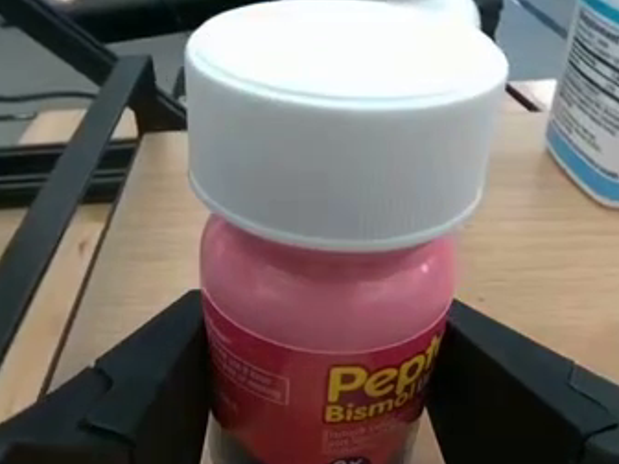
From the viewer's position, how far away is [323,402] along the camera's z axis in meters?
0.082

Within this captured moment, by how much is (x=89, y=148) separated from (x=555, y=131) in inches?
5.83

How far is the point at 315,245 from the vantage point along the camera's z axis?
69 mm

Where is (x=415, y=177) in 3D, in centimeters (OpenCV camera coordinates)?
(1.1, -0.6, 6.6)

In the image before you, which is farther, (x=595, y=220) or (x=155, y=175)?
(x=155, y=175)

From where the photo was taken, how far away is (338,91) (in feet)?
0.202

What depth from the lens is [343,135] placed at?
0.062 m

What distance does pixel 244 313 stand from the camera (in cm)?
7.9

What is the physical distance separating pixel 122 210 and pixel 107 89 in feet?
0.136

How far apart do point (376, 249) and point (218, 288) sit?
24 millimetres

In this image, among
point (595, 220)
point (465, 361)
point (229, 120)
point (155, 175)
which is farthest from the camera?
point (155, 175)

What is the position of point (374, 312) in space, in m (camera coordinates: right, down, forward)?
(0.008, 0.010, 0.076)

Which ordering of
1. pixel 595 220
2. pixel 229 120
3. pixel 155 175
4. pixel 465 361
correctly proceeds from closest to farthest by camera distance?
1. pixel 229 120
2. pixel 465 361
3. pixel 595 220
4. pixel 155 175

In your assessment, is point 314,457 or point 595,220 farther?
point 595,220

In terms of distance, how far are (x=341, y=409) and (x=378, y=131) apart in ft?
0.133

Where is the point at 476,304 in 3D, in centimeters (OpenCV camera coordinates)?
(4.2, 1.8, 15.5)

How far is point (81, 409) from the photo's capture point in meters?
0.062

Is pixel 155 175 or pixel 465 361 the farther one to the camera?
pixel 155 175

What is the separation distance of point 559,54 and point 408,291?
10.629ft

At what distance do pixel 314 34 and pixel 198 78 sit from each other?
0.017 m

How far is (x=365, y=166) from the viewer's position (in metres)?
0.064

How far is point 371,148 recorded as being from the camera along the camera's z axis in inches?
2.47

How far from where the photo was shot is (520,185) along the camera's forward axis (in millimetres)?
198
